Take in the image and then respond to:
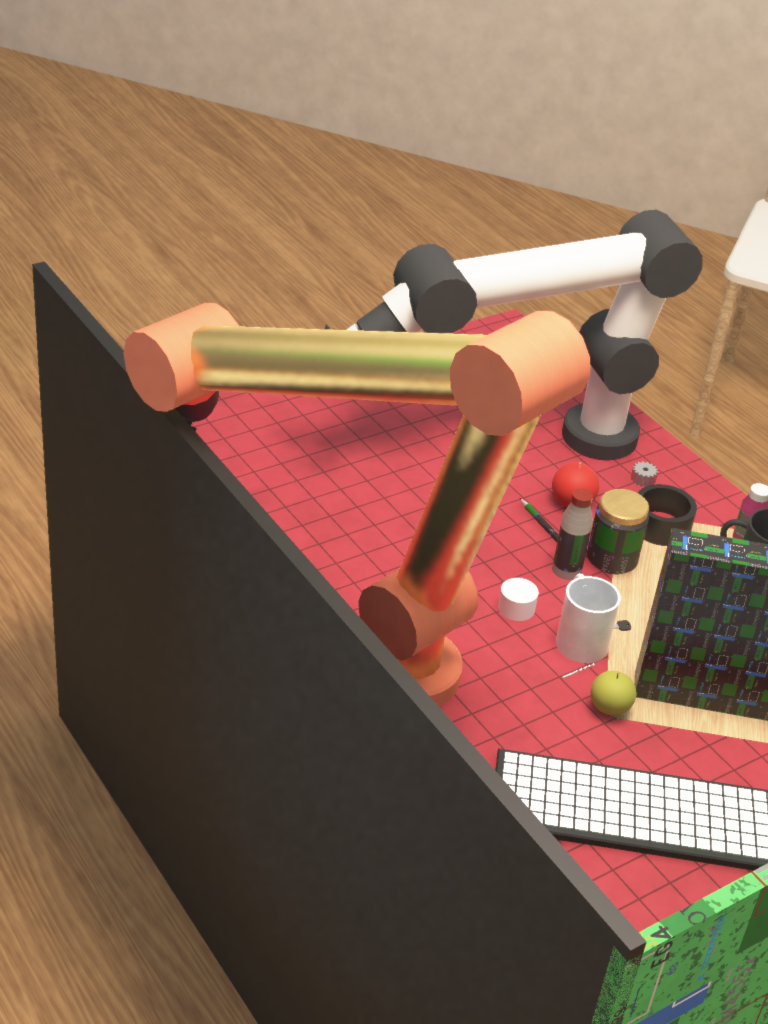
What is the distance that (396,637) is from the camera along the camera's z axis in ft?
6.74

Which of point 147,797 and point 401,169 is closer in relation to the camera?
point 147,797

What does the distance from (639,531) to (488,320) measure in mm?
731

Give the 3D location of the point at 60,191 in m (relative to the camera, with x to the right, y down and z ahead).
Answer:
(-0.925, -0.916, 4.511)

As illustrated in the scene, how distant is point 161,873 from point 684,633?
1061mm

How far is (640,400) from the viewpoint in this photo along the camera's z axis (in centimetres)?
392.4

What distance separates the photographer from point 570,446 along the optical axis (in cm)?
262.3

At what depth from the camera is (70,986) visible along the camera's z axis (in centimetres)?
248.0

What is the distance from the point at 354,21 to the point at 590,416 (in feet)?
8.32

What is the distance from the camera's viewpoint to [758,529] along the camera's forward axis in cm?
242.8

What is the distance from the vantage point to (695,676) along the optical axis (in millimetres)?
2135

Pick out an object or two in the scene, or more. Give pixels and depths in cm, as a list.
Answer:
- cylinder [518,599]: 226.1 cm

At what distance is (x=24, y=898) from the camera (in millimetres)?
2603

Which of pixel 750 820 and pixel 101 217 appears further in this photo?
pixel 101 217

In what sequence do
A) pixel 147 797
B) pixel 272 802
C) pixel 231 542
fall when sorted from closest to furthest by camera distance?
pixel 231 542, pixel 272 802, pixel 147 797

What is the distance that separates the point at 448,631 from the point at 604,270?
66.0 cm

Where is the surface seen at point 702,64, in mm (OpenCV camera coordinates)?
(887, -1247, 4396)

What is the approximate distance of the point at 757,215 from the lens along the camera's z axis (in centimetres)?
375.6
